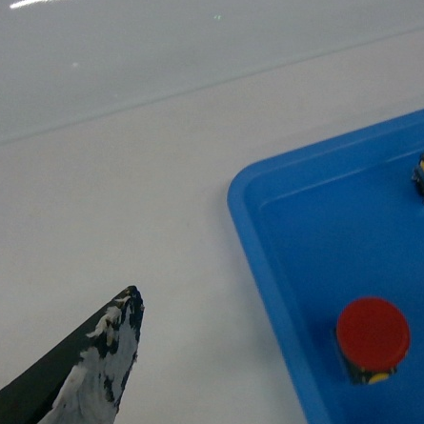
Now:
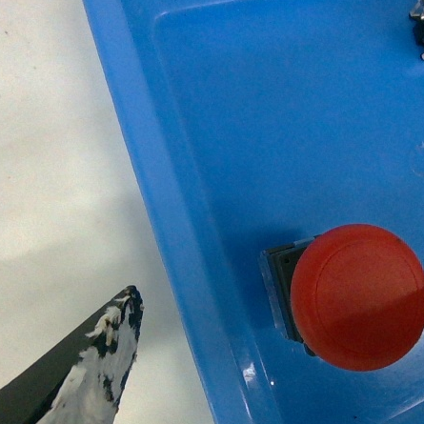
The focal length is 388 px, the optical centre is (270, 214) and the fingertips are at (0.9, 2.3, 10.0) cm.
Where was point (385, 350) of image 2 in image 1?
[388, 352]
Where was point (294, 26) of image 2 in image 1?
[342, 197]
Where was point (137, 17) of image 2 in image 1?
[252, 208]
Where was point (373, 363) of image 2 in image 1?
[382, 360]
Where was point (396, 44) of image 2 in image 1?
[407, 197]
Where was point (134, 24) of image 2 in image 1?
[251, 211]
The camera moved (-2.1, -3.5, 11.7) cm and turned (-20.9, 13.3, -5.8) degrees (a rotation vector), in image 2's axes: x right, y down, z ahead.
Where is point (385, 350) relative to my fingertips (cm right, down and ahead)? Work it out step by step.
In image 1: (388, 352)
Lens distortion: small
Without the rotation = (388, 352) rotated by (20.9, -13.3, 5.8) degrees = (284, 208)
Disparity in y = 208 - 350 = -142 px
Pixels from centre = 208 - 214 = -6 px
Depth = (focal length · move down - pixels from centre · move ahead) / disparity = (388 · (-3.5) - (-6) · 11.7) / (-142) = (-1358 - (-70.2)) / (-142) = -1287.8 / (-142) = 9.1 cm
Right of the camera = (x - centre x) · depth / focal length = (385 - 270) · 9.1 / 388 = 2.7 cm
Down from the camera = (y - centre y) · depth / focal length = (350 - 214) · 9.1 / 388 = 3.2 cm
Offset = (right, down, depth) - fingertips = (2.7, 3.2, 9.1) - (0.9, 2.3, 10.0) = (1.8, 0.9, -0.9) cm
Is that point where the fingertips would close? yes
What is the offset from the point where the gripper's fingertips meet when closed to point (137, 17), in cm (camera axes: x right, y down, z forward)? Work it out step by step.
In image 1: (252, 208)
Lens distortion: small, but the parallax is too slight for a reliable depth
Depth by eye ≈ 16.9 cm
Right of the camera ≈ -5.9 cm
Down from the camera ≈ -8.7 cm
Offset = (right, down, depth) - fingertips = (-5.9, -8.7, 16.9) - (0.9, 2.3, 10.0) = (-6.8, -11.0, 6.9) cm
Is that point where the fingertips would close? no
